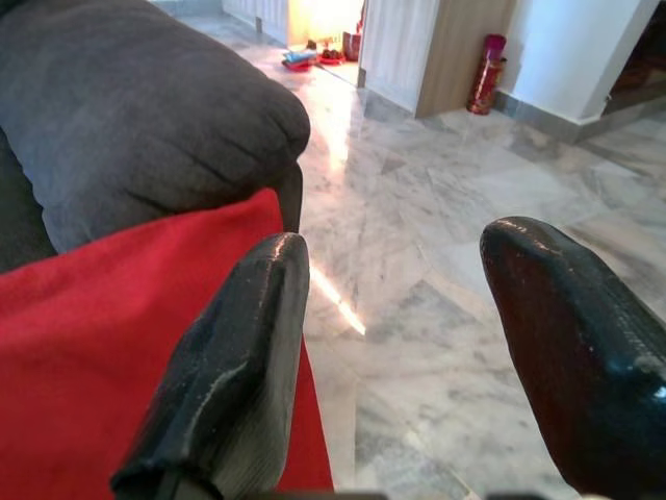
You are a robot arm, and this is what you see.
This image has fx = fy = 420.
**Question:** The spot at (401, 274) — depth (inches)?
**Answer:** approx. 41.2 in

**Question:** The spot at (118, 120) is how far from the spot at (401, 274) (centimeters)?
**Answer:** approx. 79.1 cm

